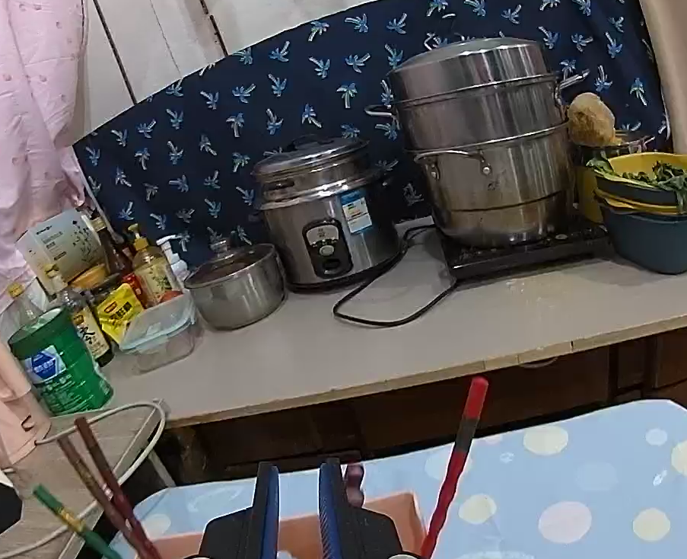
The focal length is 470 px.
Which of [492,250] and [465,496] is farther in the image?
[492,250]

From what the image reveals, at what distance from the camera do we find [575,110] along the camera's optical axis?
755mm

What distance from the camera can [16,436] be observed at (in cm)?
58.4

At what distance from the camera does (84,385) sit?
705mm

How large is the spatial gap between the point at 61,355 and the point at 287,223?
0.460 meters

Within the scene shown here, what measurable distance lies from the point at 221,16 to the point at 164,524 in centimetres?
113.6

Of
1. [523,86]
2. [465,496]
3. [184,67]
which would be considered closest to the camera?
[465,496]

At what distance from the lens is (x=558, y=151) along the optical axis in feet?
2.249

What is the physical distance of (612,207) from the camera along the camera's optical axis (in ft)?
2.072

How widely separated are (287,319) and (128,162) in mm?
659

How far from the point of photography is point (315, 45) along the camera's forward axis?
96.5 cm

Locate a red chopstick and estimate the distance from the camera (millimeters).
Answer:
(457,459), 233 millimeters

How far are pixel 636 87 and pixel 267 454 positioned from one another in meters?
1.067

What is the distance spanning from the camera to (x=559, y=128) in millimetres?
674

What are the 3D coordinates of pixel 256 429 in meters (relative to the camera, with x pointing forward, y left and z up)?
(0.749, 0.145, -0.248)

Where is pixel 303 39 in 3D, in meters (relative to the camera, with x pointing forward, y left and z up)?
(0.963, 0.074, 0.542)

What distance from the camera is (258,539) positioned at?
0.081 meters

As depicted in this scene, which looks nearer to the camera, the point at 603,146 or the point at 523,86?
the point at 523,86
